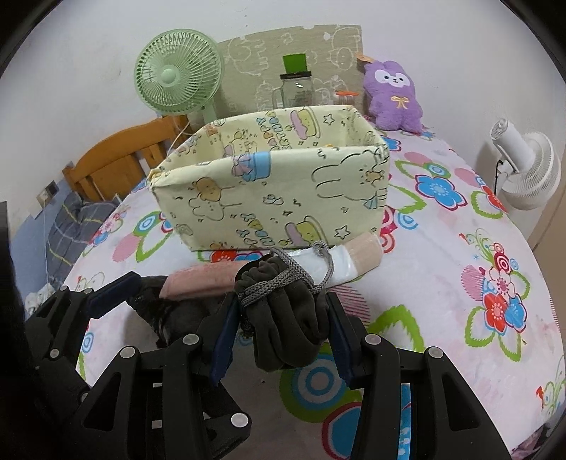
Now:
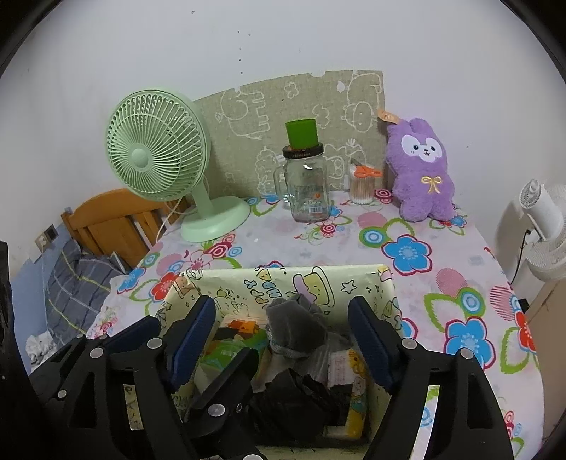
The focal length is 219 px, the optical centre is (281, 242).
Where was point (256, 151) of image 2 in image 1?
[256, 85]
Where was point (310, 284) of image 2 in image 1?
[302, 117]
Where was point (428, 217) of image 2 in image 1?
[399, 129]
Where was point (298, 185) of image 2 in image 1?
[291, 98]
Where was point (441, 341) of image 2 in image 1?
[412, 182]
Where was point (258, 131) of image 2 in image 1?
[258, 69]
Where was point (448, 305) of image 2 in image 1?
[415, 167]
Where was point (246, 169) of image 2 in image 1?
[247, 99]
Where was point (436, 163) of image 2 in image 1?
[403, 88]
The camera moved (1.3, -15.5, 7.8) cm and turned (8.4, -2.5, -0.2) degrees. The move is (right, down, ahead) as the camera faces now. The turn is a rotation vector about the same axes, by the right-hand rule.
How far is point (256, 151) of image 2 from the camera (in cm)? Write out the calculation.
Match in image 1: (256, 85)
Lens distortion: too large to triangulate
Depth by eye ≈ 48.7 cm
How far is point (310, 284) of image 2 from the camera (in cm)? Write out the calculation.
Match in image 1: (302, 117)
Lens distortion: too large to triangulate
Depth by eye ≈ 18.0 cm
